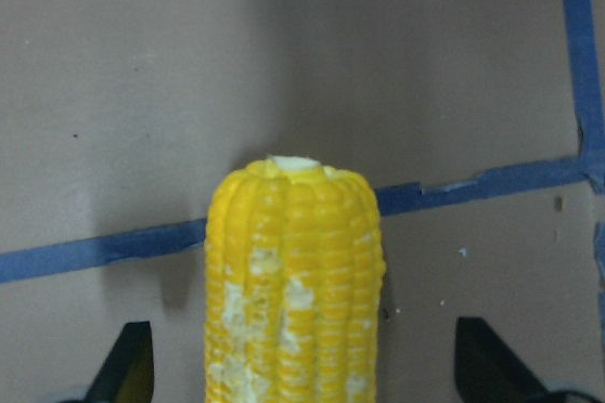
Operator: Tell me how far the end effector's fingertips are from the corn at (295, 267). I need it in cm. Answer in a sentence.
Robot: I estimate 4.9cm.
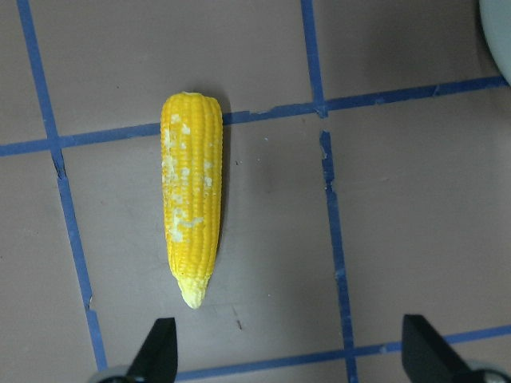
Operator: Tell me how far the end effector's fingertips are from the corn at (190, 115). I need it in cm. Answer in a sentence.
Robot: I estimate 17.8cm.
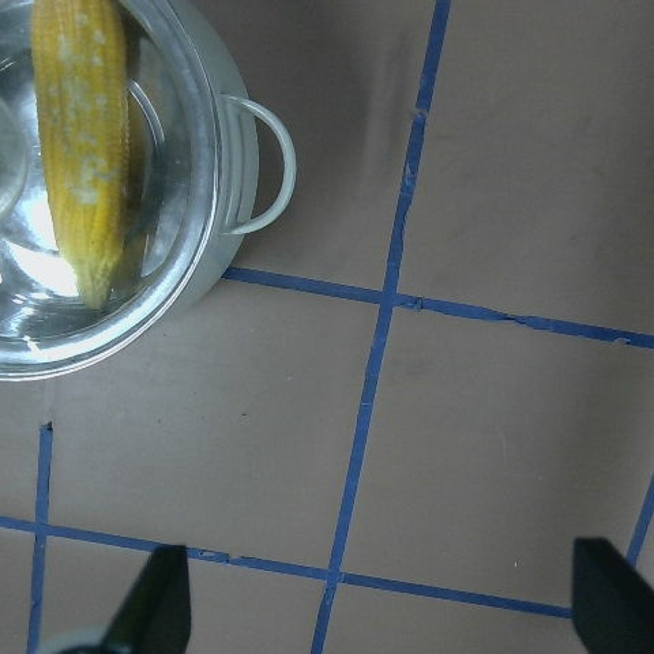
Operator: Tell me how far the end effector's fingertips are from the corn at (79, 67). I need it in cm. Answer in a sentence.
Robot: I estimate 31.4cm.
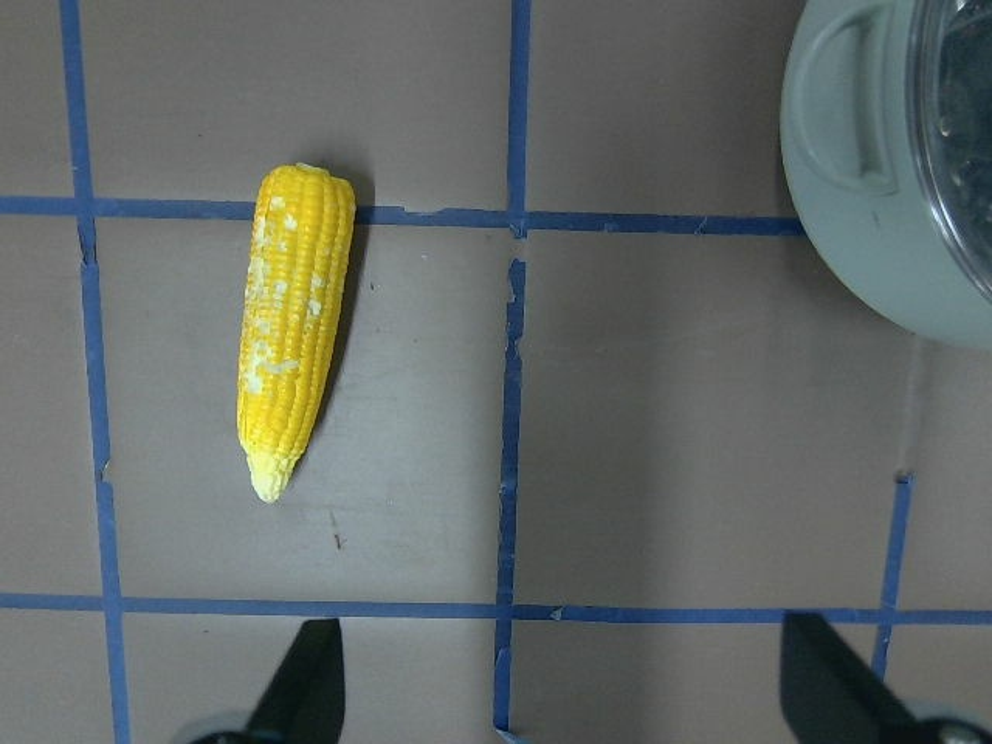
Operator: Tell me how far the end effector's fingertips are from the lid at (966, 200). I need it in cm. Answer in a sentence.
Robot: I estimate 24.8cm.
